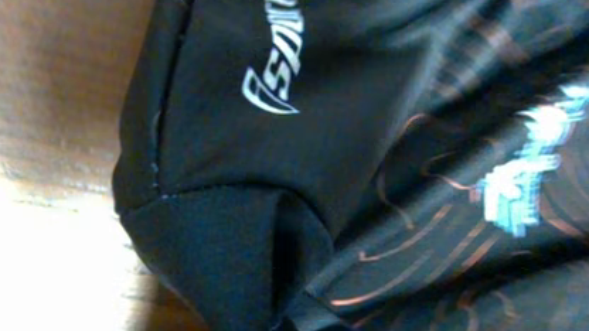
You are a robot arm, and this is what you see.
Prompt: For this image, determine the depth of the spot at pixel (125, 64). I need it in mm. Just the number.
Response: 126

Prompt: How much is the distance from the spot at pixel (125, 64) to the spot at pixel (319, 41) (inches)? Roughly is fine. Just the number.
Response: 2

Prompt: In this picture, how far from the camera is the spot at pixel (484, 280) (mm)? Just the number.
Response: 187

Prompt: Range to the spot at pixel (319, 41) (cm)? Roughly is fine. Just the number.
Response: 14

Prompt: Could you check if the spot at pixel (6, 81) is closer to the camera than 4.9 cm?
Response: No.

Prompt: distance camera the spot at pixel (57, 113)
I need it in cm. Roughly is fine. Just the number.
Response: 12

